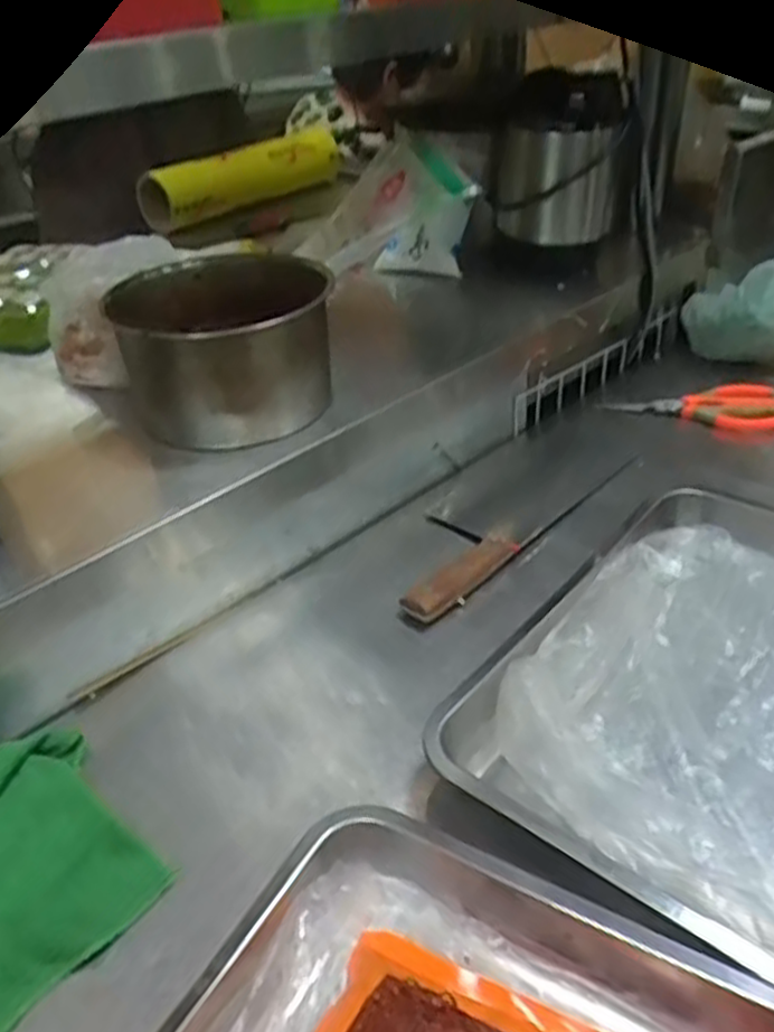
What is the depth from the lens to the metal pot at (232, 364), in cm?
72.9
